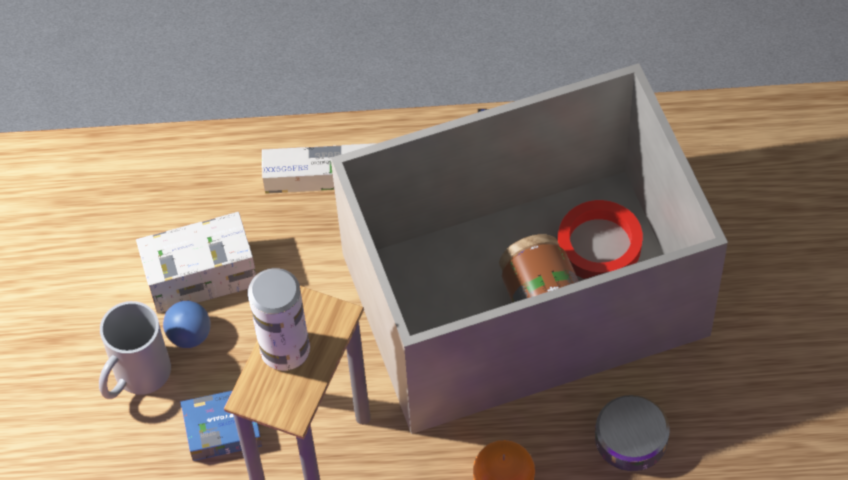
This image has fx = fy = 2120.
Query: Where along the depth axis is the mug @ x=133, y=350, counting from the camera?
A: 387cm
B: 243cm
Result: B
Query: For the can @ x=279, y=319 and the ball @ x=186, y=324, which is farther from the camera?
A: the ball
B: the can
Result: A
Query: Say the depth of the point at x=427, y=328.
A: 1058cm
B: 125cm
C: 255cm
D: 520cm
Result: C
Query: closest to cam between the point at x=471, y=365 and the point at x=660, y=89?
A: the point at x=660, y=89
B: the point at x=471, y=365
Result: B
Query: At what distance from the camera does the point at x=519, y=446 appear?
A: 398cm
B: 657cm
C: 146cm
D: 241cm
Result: D
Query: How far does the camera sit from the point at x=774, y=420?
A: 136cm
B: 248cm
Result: B
